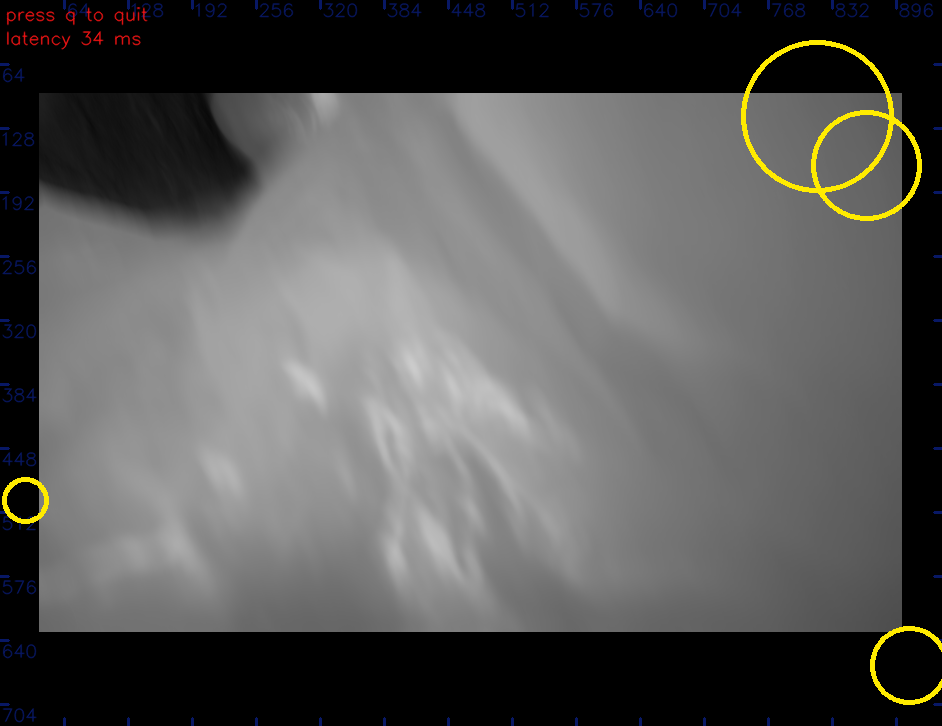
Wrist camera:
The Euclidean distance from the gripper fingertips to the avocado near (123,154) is 167mm.
